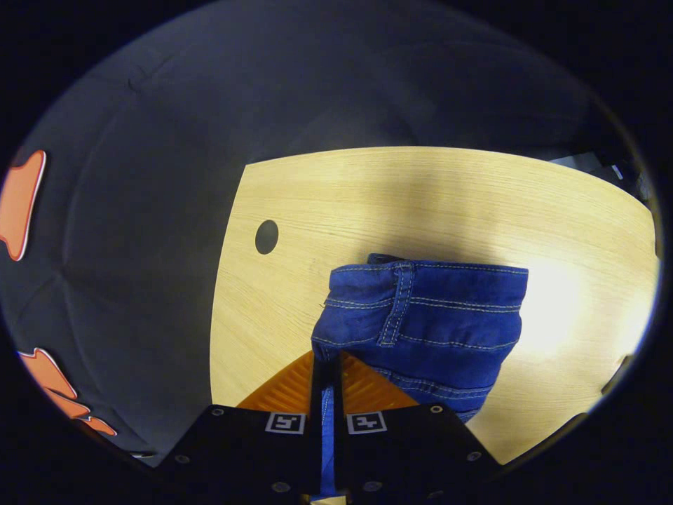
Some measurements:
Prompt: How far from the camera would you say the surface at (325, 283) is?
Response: 27.0 centimetres.

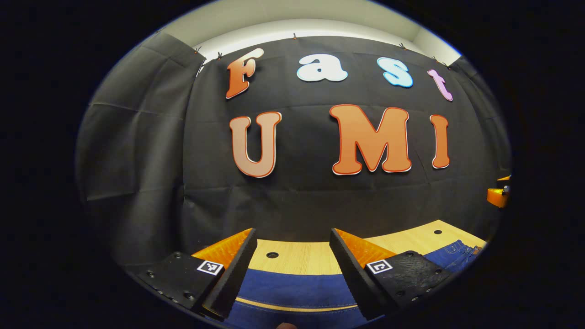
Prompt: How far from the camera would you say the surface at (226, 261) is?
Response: 7.2 centimetres.

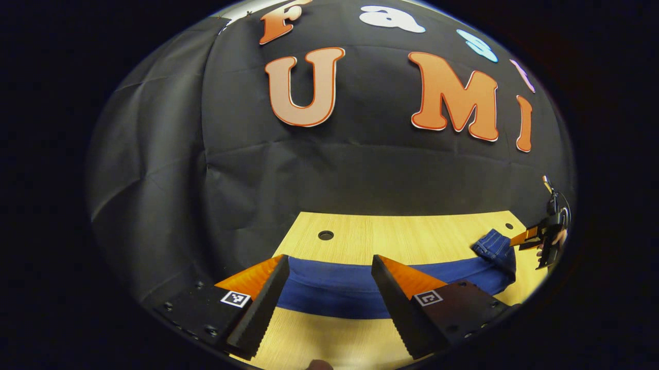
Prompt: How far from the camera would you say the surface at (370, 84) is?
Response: 33.6 centimetres.

